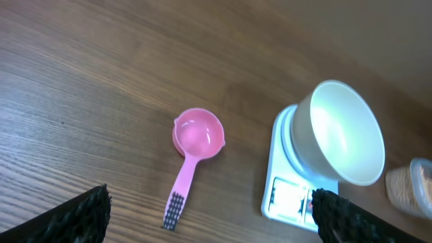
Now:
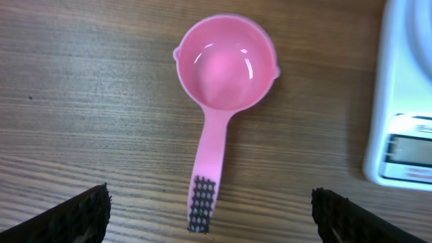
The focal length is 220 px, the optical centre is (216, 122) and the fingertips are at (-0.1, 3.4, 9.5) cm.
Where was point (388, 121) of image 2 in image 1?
[272, 180]
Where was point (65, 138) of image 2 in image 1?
[80, 155]
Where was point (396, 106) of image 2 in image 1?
[275, 172]
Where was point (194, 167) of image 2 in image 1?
[173, 187]
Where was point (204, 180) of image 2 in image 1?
[178, 195]
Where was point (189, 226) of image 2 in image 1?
[163, 224]
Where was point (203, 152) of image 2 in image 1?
[180, 178]
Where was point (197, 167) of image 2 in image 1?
[175, 186]
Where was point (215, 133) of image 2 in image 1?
[189, 168]
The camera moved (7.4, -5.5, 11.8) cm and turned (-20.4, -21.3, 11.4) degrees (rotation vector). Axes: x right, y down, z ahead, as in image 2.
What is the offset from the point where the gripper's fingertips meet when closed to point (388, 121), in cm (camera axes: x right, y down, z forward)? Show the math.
In image 1: (272, 180)
Lens distortion: small
With the camera's turn undone = (272, 180) rotated by (20.4, 21.3, -11.4) degrees = (376, 80)
Shift in y = 80 - 121 = -41 px
Pixels from centre = 80 - 122 = -42 px
Depth = (focal length × move down - pixels from centre × move ahead) / shift = (220 × (-5.5) - (-42) × 11.8) / (-41) = (-1210 - (-495.6)) / (-41) = -714.4 / (-41) = 17.4 cm
Right of the camera ≈ 13.8 cm
Down from the camera ≈ -0.1 cm
From the fingertips = (right, down, depth) - fingertips = (13.8, -0.1, 17.4) - (-0.1, 3.4, 9.5) = (13.9, -3.5, 7.9) cm
Would closing now pinch that exact spot? no
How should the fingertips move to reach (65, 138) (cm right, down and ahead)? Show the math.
In image 1: (80, 155)
Lens distortion: small
With the camera's turn undone = (80, 155) rotated by (20.4, 21.3, -11.4) degrees = (176, 92)
Shift in x = 176 - 65 = 111 px
Pixels from centre = 176 - 216 = -40 px
Depth = (focal length × move right - pixels from centre × move ahead) / shift = (220 × 7.4 - (-40) × 11.8) / 111 = (1628 - (-472)) / 111 = 2100 / 111 = 18.9 cm
Right of the camera = (x - centre x) × depth / focal length = (65 - 216) × 18.9 / 220 = -13.0 cm
Down from the camera = (y - centre y) × depth / focal length = (138 - 122) × 18.9 / 220 = 1.4 cm
From the fingertips = (right, down, depth) - fingertips = (-13.0, 1.4, 18.9) - (-0.1, 3.4, 9.5) = (-12.9, -2.0, 9.4) cm
Would closing now pinch that exact spot? no
